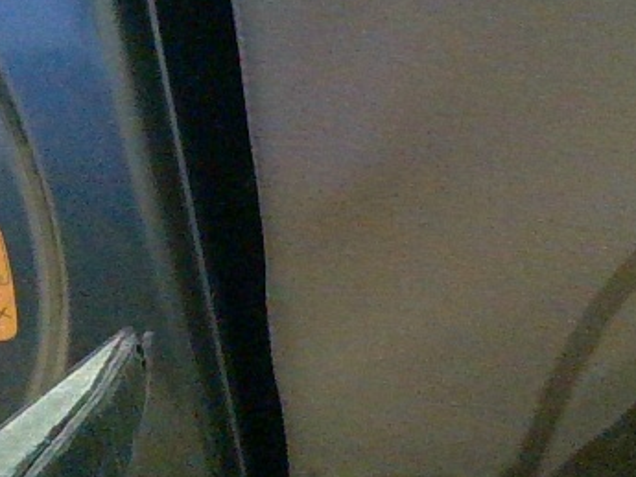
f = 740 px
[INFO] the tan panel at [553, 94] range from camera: 24.7 cm
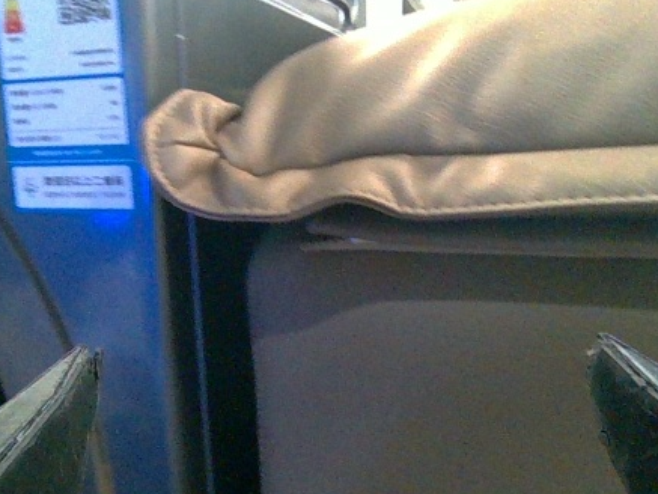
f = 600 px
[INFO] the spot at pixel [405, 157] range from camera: 23.8 cm
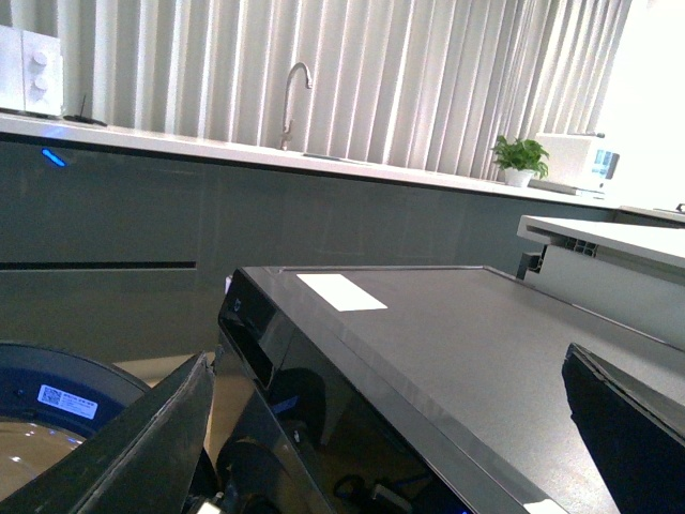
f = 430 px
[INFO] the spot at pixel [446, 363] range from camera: 41.4 cm
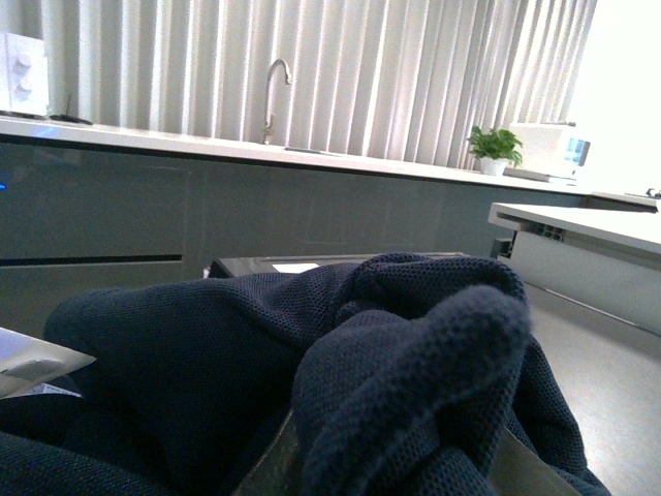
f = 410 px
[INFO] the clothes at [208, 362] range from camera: 9.5 cm
